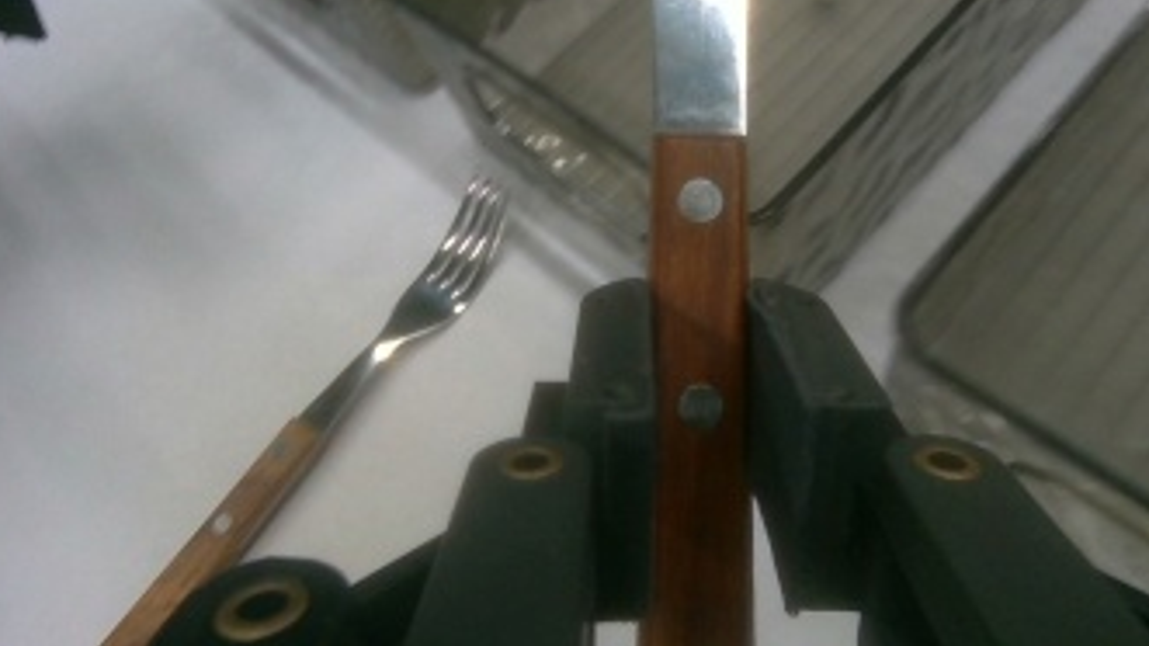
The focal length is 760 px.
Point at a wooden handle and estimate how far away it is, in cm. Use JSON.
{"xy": [220, 540], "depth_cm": 22.7}
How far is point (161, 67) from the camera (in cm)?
36.2
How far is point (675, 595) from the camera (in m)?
0.086
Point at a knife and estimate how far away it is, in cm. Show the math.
Position in the image: (695, 640)
Endpoints: (654, 288), (744, 288)
Span in the image = 744 − 654 = 90 px
Real span ≈ 1.0 cm
Depth = focal length × real span / span in the image = 760 × 1.0 / 90 = 8.4 cm
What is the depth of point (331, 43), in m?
0.346
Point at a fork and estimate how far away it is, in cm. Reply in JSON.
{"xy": [439, 296], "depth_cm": 26.2}
